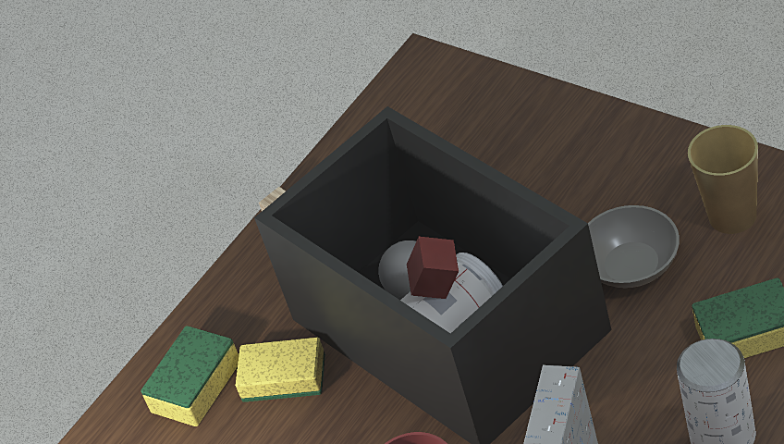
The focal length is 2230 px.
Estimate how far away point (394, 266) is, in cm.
241.5
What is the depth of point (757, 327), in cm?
228.5
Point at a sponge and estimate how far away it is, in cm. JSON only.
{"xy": [190, 376], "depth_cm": 240.4}
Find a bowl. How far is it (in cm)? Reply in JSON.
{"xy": [632, 245], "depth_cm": 244.2}
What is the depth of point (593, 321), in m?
2.34
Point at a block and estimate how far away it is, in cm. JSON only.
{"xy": [432, 267], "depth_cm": 230.0}
